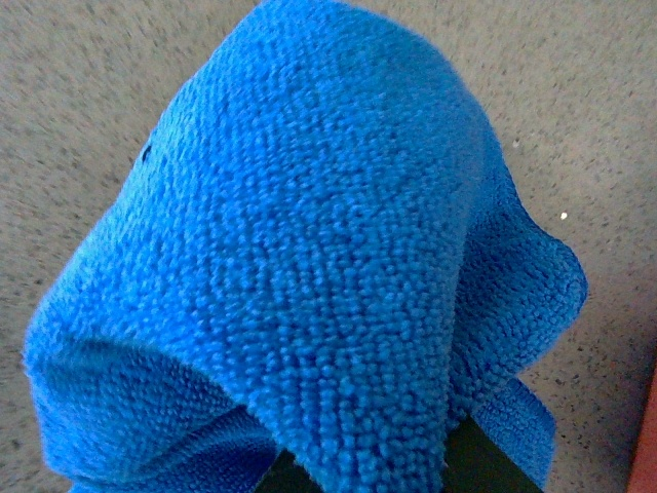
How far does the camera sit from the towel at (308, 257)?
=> It's about 6.2 cm away.
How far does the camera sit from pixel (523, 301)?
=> It's about 8.0 cm away.
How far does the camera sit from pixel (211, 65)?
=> It's about 8.2 cm away.
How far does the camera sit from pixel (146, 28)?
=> It's about 22.8 cm away.
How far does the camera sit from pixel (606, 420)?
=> It's about 20.7 cm away.
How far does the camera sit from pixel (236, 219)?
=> It's about 6.5 cm away.
